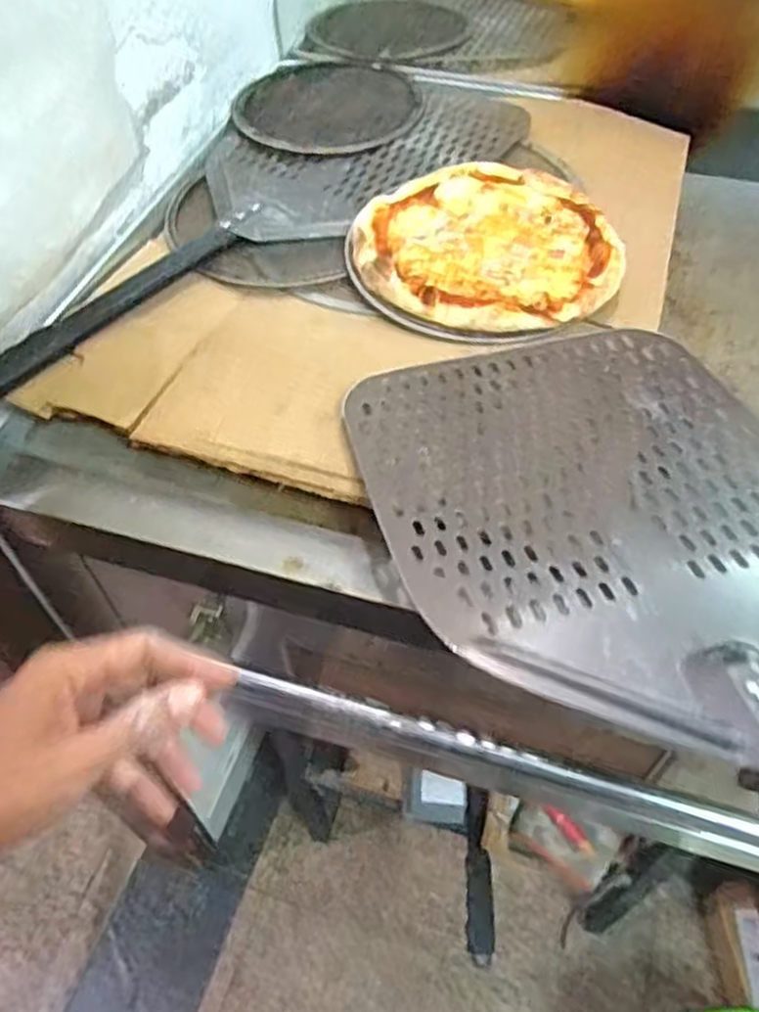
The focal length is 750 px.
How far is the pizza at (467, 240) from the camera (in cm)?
68.7
